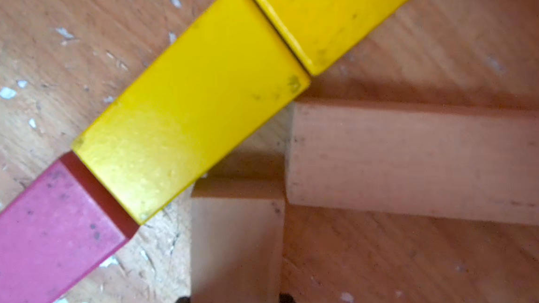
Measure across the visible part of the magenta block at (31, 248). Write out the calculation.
Physical span ≈ 2.8 cm
Endpoints: (0, 214), (68, 289)
Apparent span = √((68 - 0)² + (289 - 214)²) = 101 px
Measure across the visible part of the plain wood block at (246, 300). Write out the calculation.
Physical span ≈ 2.4 cm
Endpoints: (190, 299), (278, 301)
Apparent span = √((278 - 190)² + (301 - 299)²) = 88 px
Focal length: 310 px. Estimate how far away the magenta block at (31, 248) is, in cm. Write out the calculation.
Distance = focal length × physical span / apparent span = 310 × 2.8 / 101 = 8.6 cm
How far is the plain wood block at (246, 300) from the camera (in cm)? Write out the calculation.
Distance = focal length × physical span / apparent span = 310 × 2.4 / 88 = 8.5 cm
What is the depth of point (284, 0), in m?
0.070
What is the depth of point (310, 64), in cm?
7.3
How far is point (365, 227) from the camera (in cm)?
9.5
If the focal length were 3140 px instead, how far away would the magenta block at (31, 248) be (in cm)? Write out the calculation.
Distance = focal length × physical span / apparent span = 3140 × 2.8 / 101 = 87.0 cm
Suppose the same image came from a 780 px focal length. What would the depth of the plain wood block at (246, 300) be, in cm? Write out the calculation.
Distance = focal length × physical span / apparent span = 780 × 2.4 / 88 = 21.3 cm
